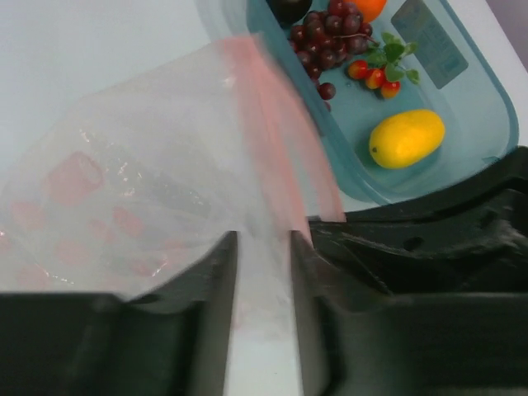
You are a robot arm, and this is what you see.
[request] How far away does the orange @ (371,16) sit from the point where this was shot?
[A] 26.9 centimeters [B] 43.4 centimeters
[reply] B
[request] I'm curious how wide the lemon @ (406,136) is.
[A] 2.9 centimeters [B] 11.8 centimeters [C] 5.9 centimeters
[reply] C
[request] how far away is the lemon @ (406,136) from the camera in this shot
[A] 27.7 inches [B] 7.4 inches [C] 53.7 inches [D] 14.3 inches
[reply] D
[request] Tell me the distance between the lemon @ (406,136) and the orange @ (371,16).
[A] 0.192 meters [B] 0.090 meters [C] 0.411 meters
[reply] A
